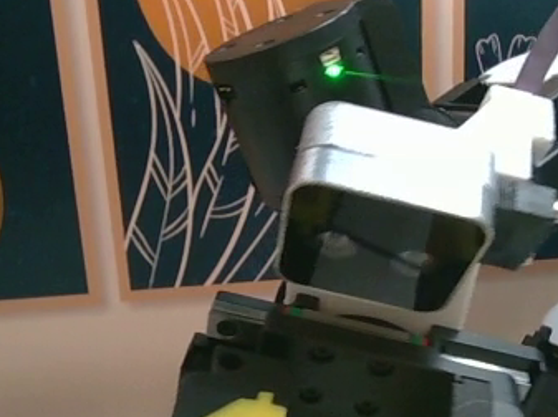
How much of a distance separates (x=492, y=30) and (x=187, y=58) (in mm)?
306

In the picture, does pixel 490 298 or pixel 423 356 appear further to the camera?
pixel 490 298

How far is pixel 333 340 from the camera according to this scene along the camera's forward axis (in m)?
0.168

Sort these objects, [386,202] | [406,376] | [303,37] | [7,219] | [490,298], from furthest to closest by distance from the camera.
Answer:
[490,298], [7,219], [303,37], [406,376], [386,202]

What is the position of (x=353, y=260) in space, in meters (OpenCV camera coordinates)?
(0.018, 0.012, 0.154)

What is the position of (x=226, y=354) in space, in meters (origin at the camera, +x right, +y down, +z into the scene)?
(-0.013, 0.037, 0.165)

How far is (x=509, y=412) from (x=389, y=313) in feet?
0.129

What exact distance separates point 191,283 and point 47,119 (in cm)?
21.2

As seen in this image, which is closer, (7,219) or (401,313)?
(401,313)

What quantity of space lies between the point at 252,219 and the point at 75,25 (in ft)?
0.810

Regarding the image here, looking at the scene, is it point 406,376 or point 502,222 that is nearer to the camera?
point 502,222

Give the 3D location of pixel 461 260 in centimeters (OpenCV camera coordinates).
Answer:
(4.0, 1.2, 14.2)

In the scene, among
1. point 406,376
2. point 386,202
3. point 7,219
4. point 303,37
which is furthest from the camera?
point 7,219

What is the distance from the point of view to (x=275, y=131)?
216 millimetres

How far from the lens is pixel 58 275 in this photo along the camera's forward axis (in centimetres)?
67.1

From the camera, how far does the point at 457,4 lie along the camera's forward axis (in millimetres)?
652

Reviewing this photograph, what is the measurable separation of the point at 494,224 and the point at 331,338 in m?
0.054

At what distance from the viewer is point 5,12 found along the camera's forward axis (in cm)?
62.5

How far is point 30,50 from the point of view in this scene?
2.074 feet

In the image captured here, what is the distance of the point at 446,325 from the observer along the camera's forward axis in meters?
0.179

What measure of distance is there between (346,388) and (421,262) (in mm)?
44

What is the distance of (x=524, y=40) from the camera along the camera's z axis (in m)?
0.664

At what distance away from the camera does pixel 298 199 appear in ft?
0.463
